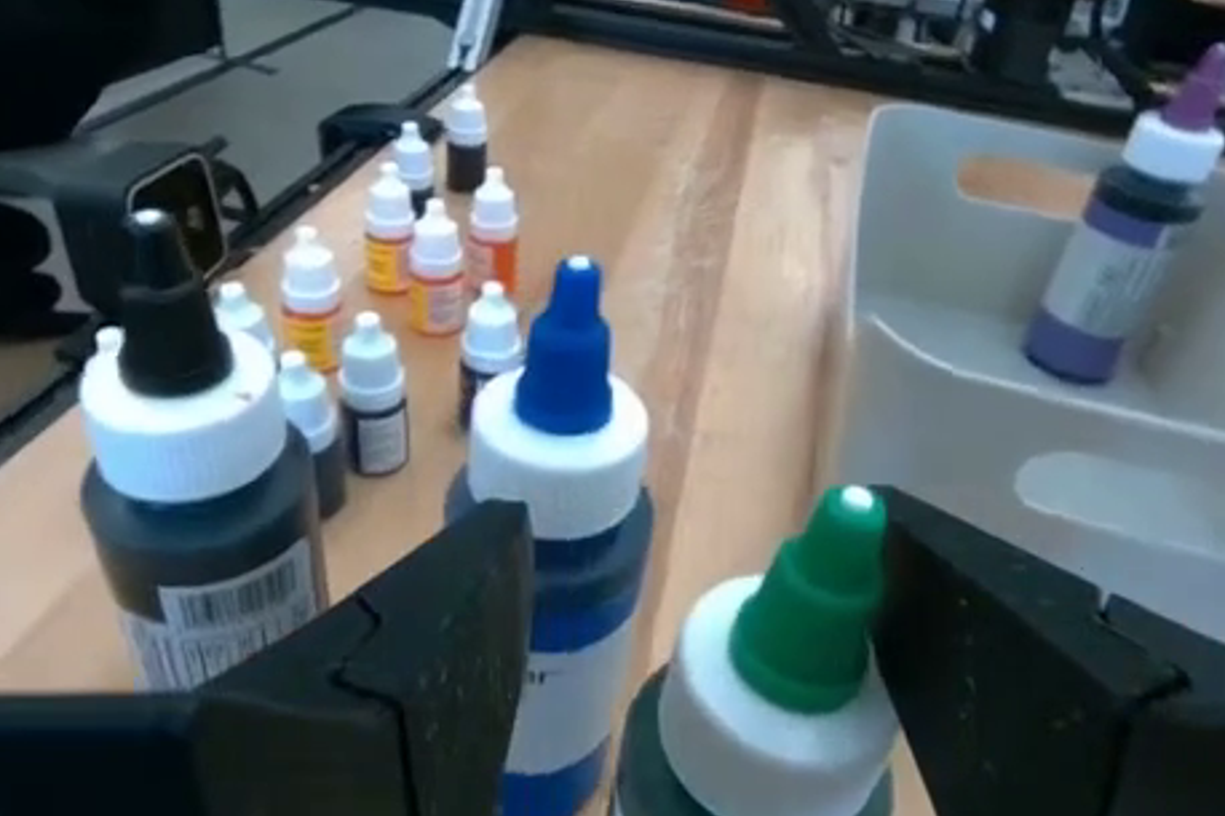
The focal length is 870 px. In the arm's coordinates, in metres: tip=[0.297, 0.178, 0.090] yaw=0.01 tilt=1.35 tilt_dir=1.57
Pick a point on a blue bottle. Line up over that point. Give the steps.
Blue bottle: pixel (563, 544)
Spot straight below the gripper: below the picture
Error right in the picture ≈ -0.017 m
Error up in the picture ≈ 0.013 m
Picture right, in the arm's axes = (cos(yaw), sin(yaw)) = (cos(0.01), sin(0.01)) = (1.000, 0.010)
Picture up, in the arm's axes = (-sin(yaw), cos(yaw)) = (-0.010, 1.000)
Move = error right × picture right + error up × picture up = -0.017 × (1.000, 0.010) + 0.013 × (-0.010, 1.000) = (-0.017, 0.013) m
New position = tip + move = (0.297, 0.178) + (-0.017, 0.013) = (0.280, 0.191) m
Distance to move = √((-0.017)² + 0.013²) = 0.021 m
Lined up before the move (within 0.02 m)? 0.021 ≥ 0.02, so no
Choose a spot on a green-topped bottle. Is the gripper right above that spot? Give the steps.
Green-topped bottle: pixel (793, 672)
Spot straight below the gripper: below the picture
Error right in the picture ≈ 0.008 m
Error up in the picture ≈ -0.023 m, after correcting for the viewing angle (in raw pixels, the point is above the landing spot)
Picture right, in the arm's axes = (cos(yaw), sin(yaw)) = (cos(0.01), sin(0.01)) = (1.000, 0.010)
Picture up, in the arm's axes = (-sin(yaw), cos(yaw)) = (-0.010, 1.000)
Move = error right × picture right + error up × picture up = 0.008 × (1.000, 0.010) + (-0.023) × (-0.010, 1.000) = (0.008, -0.023) m
New position = tip + move = (0.297, 0.178) + (0.008, -0.023) = (0.305, 0.155) m
Distance to move = √(0.008² + (-0.023)²) = 0.024 m
Lined up (within 0.02 m)? 0.024 ≥ 0.02, so no
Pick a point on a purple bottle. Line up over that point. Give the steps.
Purple bottle: pixel (1116, 223)
Spot straight below the gripper: below the picture
Error right in the picture ≈ 0.166 m
Error up in the picture ≈ 0.197 m
Picture right, in the arm's axes = (cos(yaw), sin(yaw)) = (cos(0.01), sin(0.01)) = (1.000, 0.010)
Picture up, in the arm's axes = (-sin(yaw), cos(yaw)) = (-0.010, 1.000)
Move = error right × picture right + error up × picture up = 0.166 × (1.000, 0.010) + 0.197 × (-0.010, 1.000) = (0.164, 0.199) m
New position = tip + move = (0.297, 0.178) + (0.164, 0.199) = (0.461, 0.377) m
Distance to move = √(0.164² + 0.199²) = 0.258 m
Lined up before the move (within 0.02 m)? 0.258 ≥ 0.02, so no
